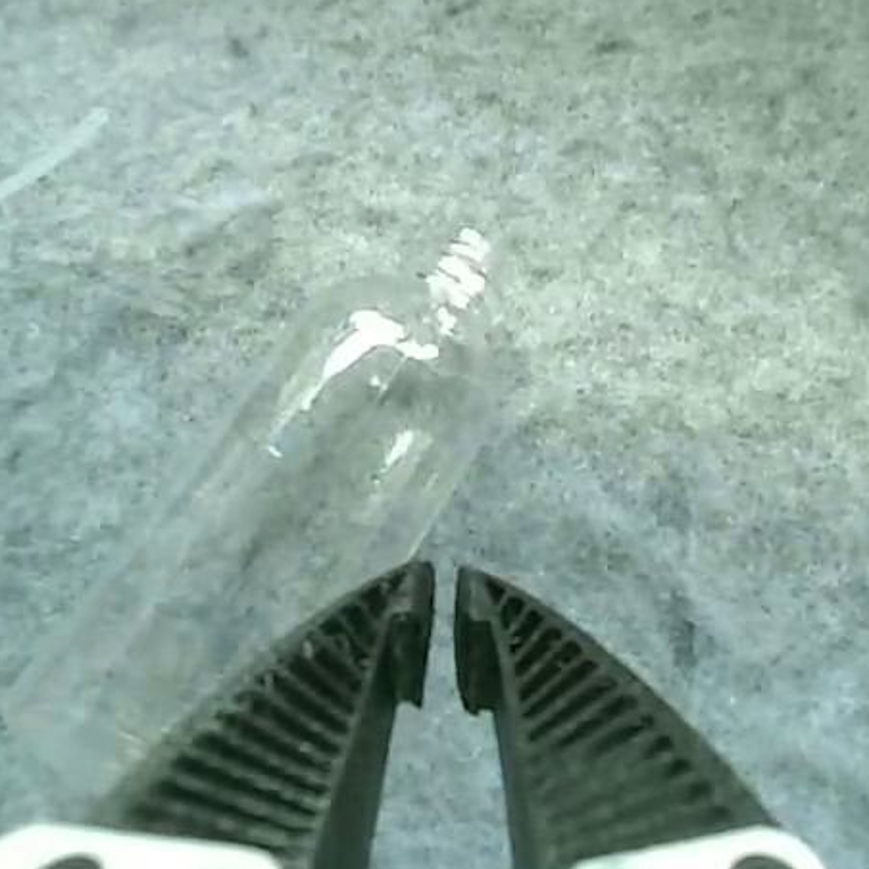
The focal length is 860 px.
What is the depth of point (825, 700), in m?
0.15
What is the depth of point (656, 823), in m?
0.08
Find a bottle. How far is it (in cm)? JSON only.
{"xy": [350, 441], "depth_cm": 18.1}
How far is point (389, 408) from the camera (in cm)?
18.3
